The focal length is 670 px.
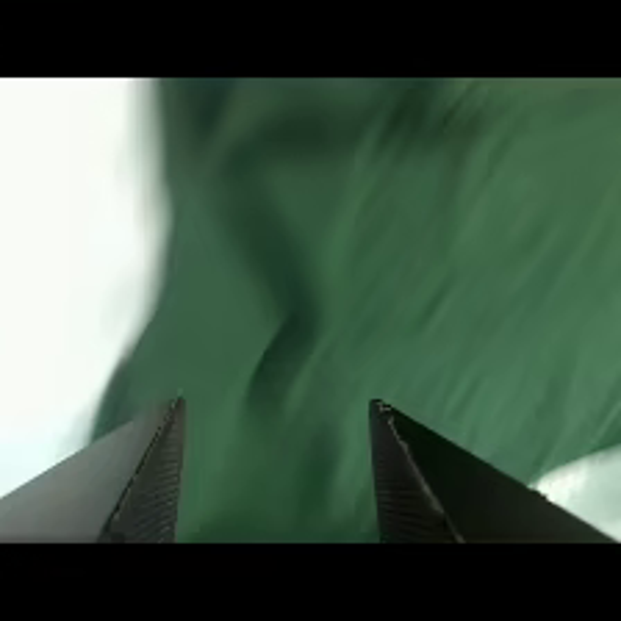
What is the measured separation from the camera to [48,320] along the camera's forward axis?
0.920ft

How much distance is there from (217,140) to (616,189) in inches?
11.48

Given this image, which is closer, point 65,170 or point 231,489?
point 65,170

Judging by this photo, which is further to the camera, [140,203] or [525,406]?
[525,406]

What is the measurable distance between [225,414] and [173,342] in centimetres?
5.4

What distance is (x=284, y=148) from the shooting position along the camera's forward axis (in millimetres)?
310

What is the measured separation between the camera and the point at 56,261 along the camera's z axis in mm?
274

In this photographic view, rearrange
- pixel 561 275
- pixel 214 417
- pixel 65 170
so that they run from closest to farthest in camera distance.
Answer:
pixel 65 170, pixel 214 417, pixel 561 275

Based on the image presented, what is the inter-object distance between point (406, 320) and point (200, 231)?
0.472ft

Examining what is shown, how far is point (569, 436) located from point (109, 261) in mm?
398

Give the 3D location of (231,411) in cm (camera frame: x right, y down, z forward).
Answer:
(-3.0, 4.7, 34.8)

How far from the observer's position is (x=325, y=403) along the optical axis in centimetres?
38.0

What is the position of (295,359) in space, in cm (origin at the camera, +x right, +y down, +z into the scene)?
(0.3, 2.0, 35.7)

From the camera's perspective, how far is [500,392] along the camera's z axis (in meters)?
0.458

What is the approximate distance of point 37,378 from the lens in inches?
11.29

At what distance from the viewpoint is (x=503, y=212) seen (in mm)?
398

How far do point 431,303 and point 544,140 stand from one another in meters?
0.118

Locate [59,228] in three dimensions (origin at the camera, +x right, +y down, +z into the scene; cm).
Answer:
(-9.3, -3.8, 27.0)

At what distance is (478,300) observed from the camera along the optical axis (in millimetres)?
415

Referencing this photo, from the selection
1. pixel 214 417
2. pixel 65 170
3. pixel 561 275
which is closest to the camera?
pixel 65 170

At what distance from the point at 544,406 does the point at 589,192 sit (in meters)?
0.158

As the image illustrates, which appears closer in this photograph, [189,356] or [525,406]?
[189,356]

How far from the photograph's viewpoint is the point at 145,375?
315mm
